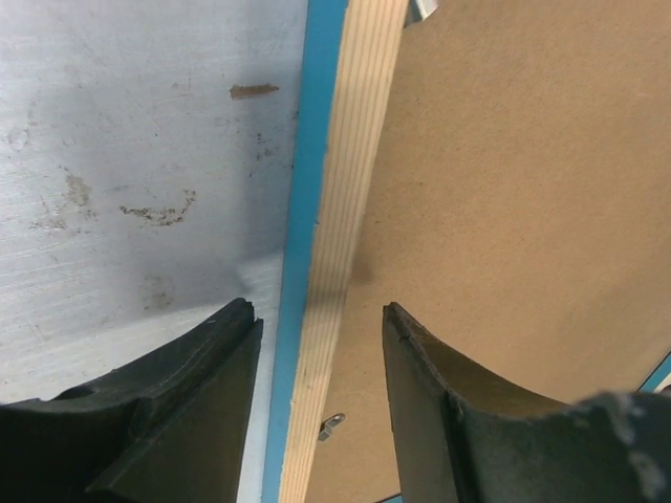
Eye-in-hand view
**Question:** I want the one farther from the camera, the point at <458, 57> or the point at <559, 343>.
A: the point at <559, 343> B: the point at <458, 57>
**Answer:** A

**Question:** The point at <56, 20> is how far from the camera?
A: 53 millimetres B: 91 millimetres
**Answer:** B

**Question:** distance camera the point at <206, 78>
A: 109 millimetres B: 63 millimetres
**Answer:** A

